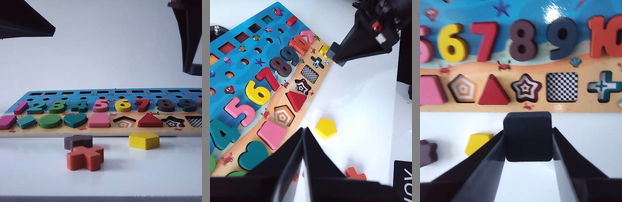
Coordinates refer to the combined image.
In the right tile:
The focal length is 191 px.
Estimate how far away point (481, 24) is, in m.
0.198
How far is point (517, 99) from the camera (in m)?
0.231
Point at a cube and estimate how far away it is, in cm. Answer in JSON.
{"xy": [528, 136], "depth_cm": 11.2}
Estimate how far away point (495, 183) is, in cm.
9.7
